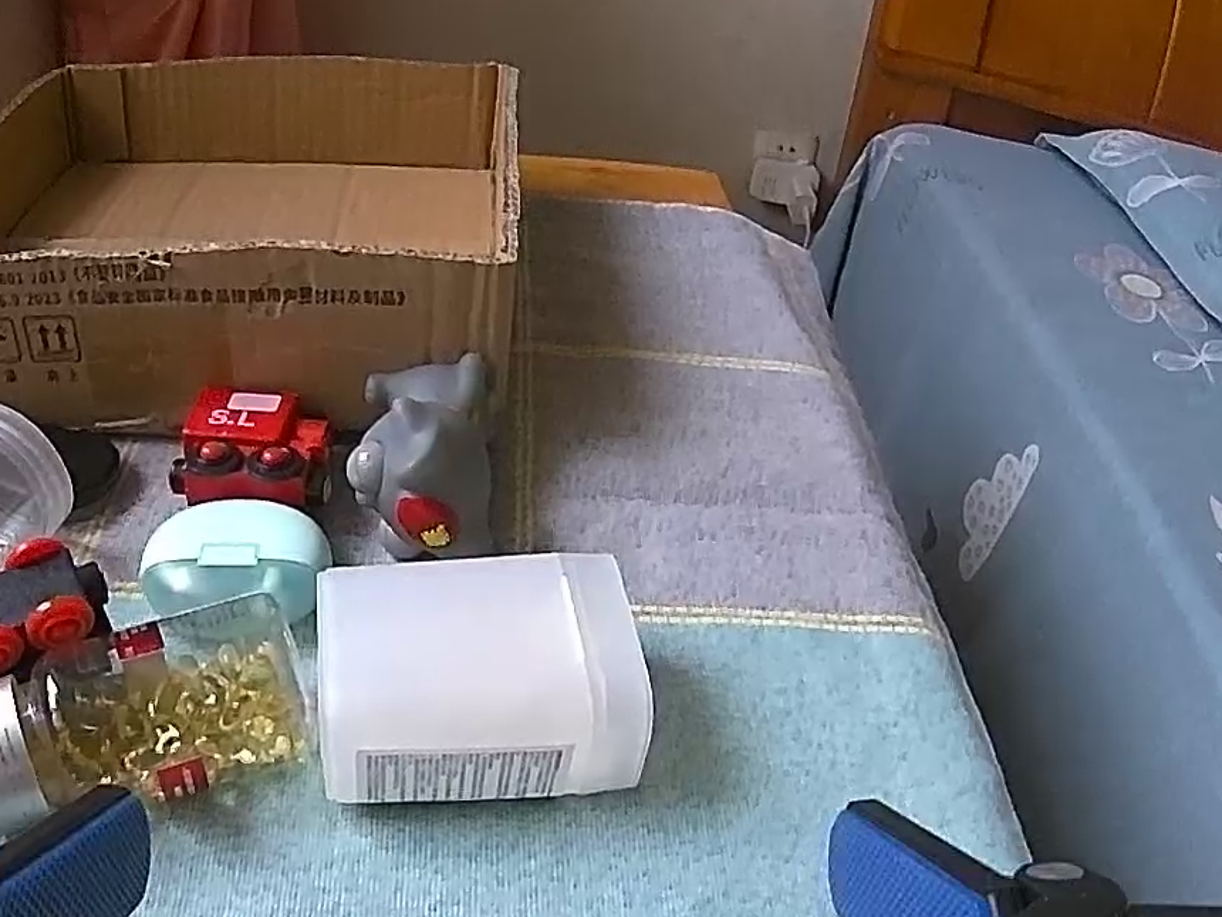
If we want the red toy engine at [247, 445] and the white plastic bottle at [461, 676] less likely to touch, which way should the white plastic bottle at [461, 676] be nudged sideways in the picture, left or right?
Right.
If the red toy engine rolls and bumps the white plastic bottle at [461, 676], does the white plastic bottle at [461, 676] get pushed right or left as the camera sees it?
Right.
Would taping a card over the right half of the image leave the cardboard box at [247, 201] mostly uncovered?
Yes.
